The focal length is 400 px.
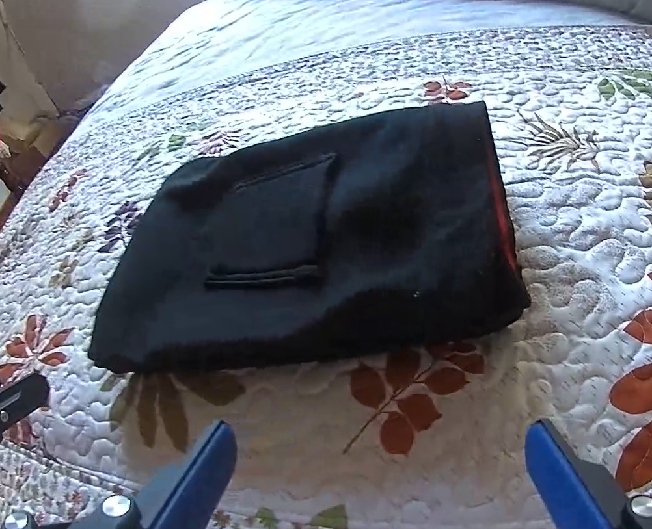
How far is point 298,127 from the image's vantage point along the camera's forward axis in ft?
1.45

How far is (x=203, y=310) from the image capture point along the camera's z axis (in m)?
0.25

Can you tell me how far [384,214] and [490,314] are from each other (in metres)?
0.08

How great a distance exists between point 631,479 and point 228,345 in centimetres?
24.4

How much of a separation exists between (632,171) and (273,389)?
334 mm

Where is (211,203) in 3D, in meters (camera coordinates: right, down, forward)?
(-0.093, -0.051, 0.313)

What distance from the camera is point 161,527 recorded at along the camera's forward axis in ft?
0.23

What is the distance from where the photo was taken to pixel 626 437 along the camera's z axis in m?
0.16

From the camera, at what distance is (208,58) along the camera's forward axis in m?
0.82

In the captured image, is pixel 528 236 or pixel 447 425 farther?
pixel 528 236

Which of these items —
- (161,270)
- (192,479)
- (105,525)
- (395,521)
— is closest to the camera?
(105,525)

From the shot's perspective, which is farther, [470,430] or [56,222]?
[56,222]

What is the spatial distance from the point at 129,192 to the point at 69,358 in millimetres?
242

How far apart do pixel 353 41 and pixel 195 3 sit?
1.64m

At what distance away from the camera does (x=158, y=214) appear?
32.4cm

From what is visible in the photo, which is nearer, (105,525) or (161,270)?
(105,525)

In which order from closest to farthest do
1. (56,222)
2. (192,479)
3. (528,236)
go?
(192,479), (528,236), (56,222)

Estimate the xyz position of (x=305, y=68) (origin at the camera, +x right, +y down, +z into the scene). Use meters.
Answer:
(-0.041, -0.316, 0.588)

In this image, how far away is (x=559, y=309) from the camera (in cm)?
21.2

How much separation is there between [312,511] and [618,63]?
59.1 cm

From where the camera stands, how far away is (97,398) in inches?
11.34

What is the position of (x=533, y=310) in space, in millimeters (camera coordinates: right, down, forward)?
(125, 25, 217)

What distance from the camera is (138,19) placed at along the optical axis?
1.73 m
